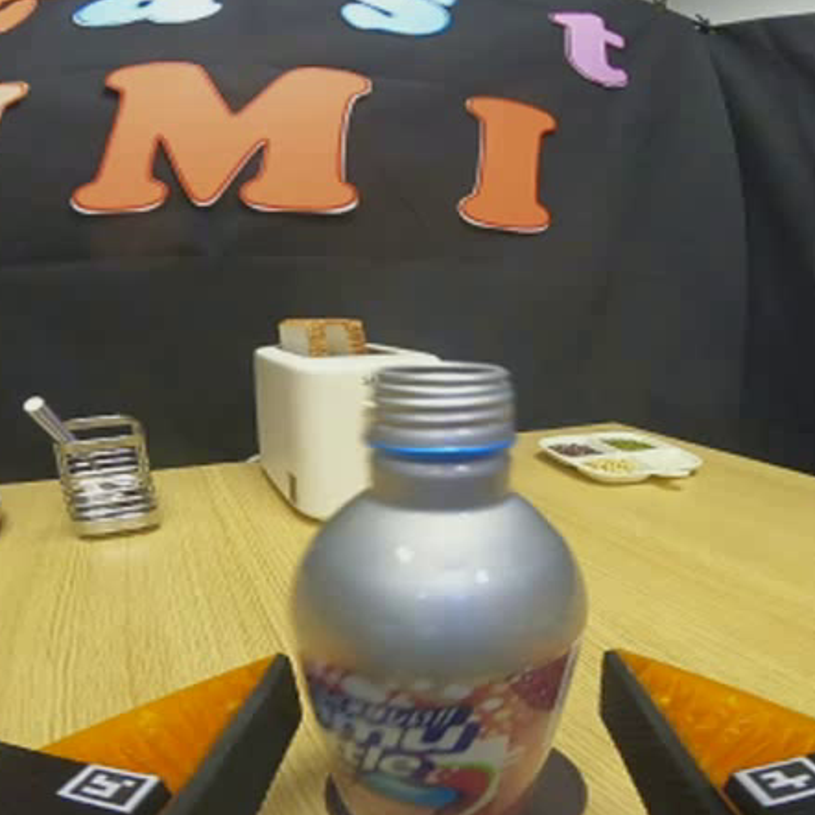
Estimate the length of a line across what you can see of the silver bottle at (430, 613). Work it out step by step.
True size ≈ 6.4 cm
Edge pixels: (294, 615), (585, 612)
Apparent size = √((585 − 294)² + (615 − 612)²) = 291 px
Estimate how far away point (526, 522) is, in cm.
13.0
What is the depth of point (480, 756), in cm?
12.5
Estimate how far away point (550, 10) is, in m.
0.585
